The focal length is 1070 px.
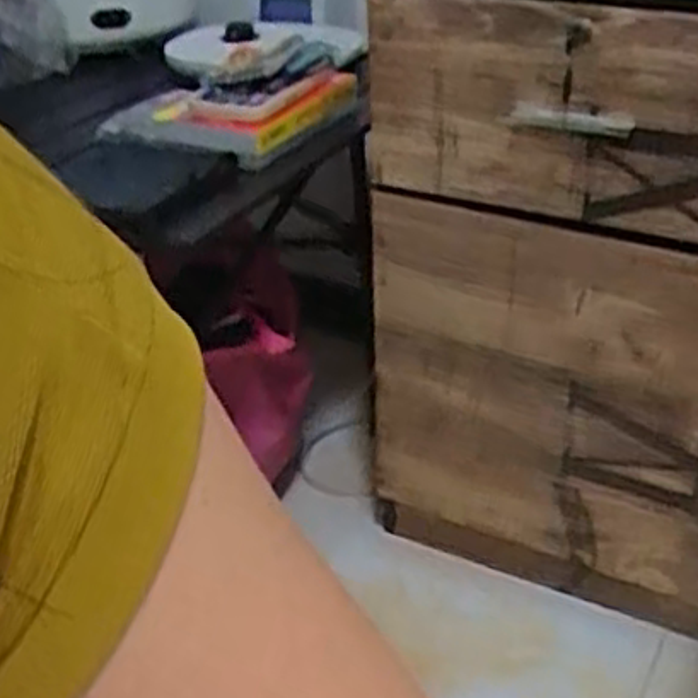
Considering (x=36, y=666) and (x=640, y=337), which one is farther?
(x=640, y=337)

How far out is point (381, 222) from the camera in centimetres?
103.9

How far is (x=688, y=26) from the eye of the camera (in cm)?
81.1

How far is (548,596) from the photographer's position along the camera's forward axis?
119.8cm

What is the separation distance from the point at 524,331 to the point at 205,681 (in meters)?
0.833

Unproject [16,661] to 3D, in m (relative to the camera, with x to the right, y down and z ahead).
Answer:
(-0.070, 0.066, 0.226)

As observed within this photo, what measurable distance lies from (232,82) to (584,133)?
1.147 feet

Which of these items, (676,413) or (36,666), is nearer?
(36,666)

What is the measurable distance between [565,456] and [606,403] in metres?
0.079

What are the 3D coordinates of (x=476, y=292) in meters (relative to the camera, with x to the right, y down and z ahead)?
(0.125, -0.055, 1.042)

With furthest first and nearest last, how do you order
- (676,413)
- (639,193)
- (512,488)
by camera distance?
(512,488) > (676,413) > (639,193)

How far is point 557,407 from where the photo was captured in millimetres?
1061

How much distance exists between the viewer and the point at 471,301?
3.436ft

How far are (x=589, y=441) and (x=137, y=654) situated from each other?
0.870 m

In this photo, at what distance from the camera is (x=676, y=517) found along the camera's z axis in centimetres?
103.9

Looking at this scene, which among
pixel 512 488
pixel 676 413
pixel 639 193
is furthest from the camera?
pixel 512 488

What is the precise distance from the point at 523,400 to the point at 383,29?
0.388 meters

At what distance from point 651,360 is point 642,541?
0.201m

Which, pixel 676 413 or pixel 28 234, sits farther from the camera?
pixel 676 413

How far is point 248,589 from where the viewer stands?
0.250 m

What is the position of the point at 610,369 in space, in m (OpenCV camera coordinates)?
(0.245, 0.019, 1.010)

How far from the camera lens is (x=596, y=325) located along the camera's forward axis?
991 mm

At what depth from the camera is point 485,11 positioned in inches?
34.61
